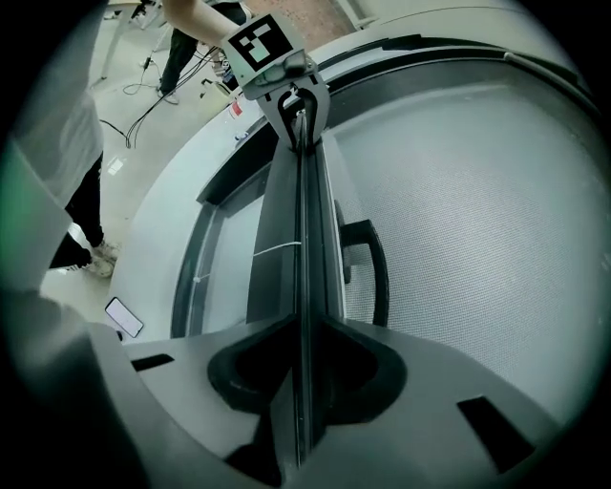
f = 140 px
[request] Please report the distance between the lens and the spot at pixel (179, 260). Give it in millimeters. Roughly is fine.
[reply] 547mm or so.
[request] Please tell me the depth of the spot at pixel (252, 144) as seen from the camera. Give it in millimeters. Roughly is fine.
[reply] Maybe 430mm.
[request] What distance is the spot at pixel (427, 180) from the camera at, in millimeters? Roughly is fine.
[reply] Around 167mm.
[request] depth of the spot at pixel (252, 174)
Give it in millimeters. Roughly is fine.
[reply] Depth: 540mm.
